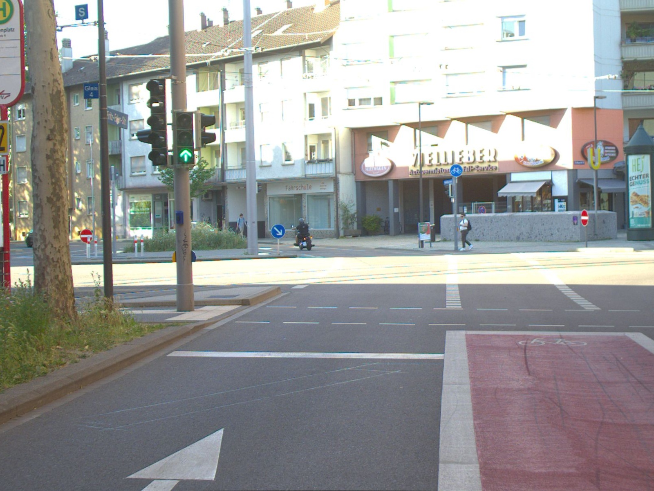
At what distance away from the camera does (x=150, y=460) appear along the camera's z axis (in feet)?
28.8

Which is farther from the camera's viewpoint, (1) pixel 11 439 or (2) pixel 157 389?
(2) pixel 157 389

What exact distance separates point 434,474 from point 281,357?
6752mm

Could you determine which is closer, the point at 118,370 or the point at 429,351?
the point at 118,370

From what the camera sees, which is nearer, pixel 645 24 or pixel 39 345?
pixel 39 345

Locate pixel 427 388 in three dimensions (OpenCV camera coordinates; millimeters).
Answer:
(893, 1258, 12414)

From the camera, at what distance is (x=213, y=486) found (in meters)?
7.99

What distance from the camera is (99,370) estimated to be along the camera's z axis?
12.9m

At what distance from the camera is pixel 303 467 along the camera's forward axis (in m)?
8.66

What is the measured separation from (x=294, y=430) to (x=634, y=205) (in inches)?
2825

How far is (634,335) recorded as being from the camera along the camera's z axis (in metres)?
17.7

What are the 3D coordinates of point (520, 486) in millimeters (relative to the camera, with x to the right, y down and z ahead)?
(1099, 1363, 7989)

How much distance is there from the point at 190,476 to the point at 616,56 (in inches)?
2872

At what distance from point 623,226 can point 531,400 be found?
58654 mm

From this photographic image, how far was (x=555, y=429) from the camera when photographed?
397 inches

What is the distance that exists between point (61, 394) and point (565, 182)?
68.1m

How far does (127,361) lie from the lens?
1384 cm

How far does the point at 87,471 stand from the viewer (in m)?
8.33

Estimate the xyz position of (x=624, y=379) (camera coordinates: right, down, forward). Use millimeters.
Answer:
(2792, 1245, 13185)

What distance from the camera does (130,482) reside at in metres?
8.05

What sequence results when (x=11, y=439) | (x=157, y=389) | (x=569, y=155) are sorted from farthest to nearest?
(x=569, y=155) > (x=157, y=389) > (x=11, y=439)

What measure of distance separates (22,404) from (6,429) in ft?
2.17

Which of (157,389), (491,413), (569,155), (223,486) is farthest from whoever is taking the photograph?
(569,155)
